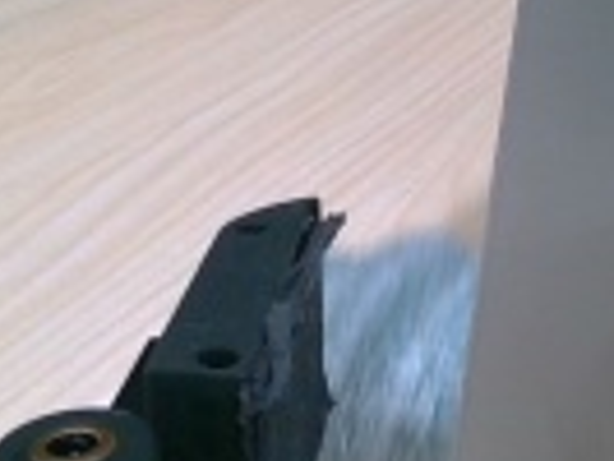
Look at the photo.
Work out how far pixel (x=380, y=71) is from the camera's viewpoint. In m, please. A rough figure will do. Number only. 0.44
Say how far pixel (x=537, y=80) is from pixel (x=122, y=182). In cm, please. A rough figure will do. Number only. 29
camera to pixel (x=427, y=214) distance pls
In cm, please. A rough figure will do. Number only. 36
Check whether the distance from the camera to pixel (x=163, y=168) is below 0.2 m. no
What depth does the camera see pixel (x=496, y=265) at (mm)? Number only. 141
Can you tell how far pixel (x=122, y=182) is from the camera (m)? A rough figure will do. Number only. 0.38
